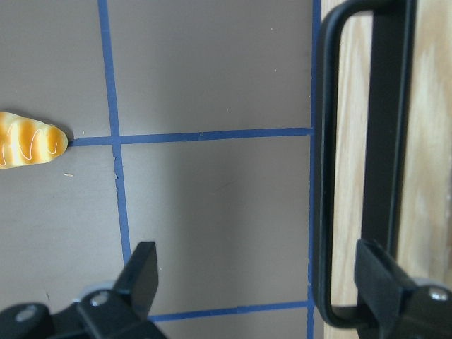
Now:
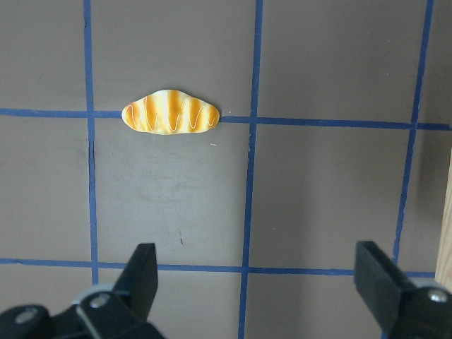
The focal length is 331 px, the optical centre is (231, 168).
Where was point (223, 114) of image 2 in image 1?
[75, 136]
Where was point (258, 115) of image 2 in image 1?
[121, 133]
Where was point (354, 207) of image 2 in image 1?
[256, 233]
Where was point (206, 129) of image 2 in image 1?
[50, 158]
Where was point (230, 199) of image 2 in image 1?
[102, 239]
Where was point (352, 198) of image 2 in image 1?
[252, 222]
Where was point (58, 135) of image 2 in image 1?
out of view
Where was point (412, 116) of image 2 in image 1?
[311, 119]
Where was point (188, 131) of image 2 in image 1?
[25, 163]
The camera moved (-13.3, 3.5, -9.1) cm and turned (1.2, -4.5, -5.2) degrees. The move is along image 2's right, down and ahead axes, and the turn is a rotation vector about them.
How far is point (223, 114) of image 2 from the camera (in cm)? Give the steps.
Same point in image 1: (75, 136)
Lens distortion: small
Without the rotation = (75, 136) rotated by (-1.2, 4.5, 5.2) degrees = (109, 132)
Parallax in x = 109 - 223 = -114 px
Pixels from centre = 109 - 231 = -122 px
Depth = (focal length * move right - pixels from centre * move ahead) / parallax = (331 * (-13.3) - (-122) * (-9.1)) / (-114) = (-4402.3 - 1110.2) / (-114) = -5512.5 / (-114) = 48.4 cm
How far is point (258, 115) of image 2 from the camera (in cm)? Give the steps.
Same point in image 1: (121, 133)
Lens distortion: small
Without the rotation = (121, 133) rotated by (-1.2, 4.5, 5.2) degrees = (153, 132)
Parallax in x = 153 - 258 = -105 px
Pixels from centre = 153 - 231 = -78 px
Depth = (focal length * move right - pixels from centre * move ahead) / parallax = (331 * (-13.3) - (-78) * (-9.1)) / (-105) = (-4402.3 - 709.8) / (-105) = -5112.1 / (-105) = 48.7 cm
